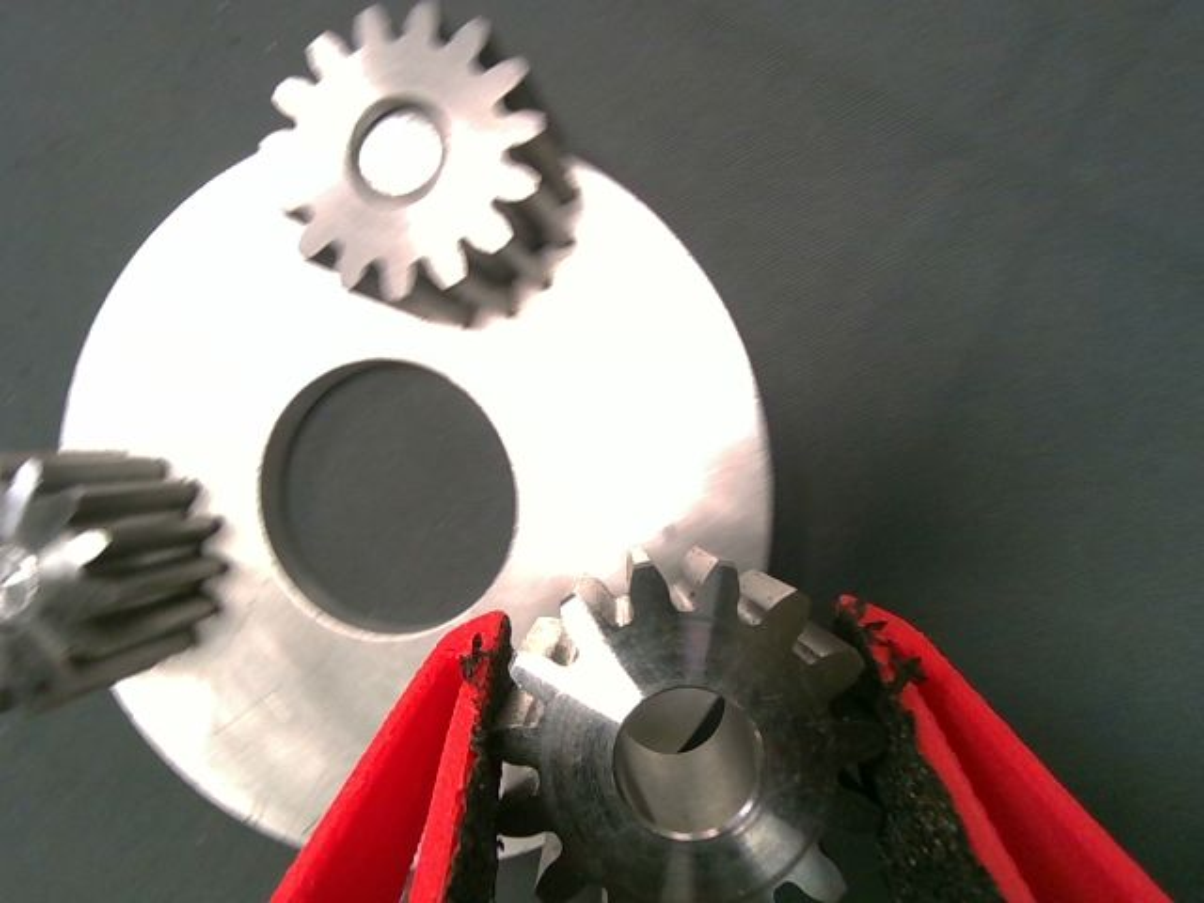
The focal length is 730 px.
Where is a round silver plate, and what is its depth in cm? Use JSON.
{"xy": [616, 390], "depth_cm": 13.1}
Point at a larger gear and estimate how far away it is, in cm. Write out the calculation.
Pixel: (674, 728)
Opposite edges: (501, 726), (875, 726)
Size in the image = 875 - 501 = 374 px
Physical size ≈ 4.1 cm
Distance from the camera = focal length * physical size / size in the image = 730 * 4.1 / 374 = 8.0 cm
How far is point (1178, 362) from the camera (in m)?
0.13
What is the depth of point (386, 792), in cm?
6.8
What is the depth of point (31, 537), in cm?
11.5
